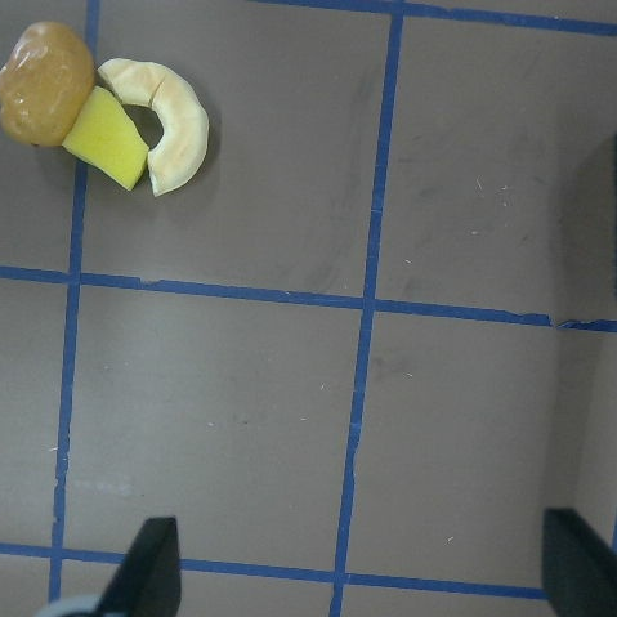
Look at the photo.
(1) need width of the trash at (102, 123)
Solution: ~2.3 inches.
(2) Please tell me the depth of the trash at (102, 123) as seen from the camera.
Solution: ~17.9 inches.
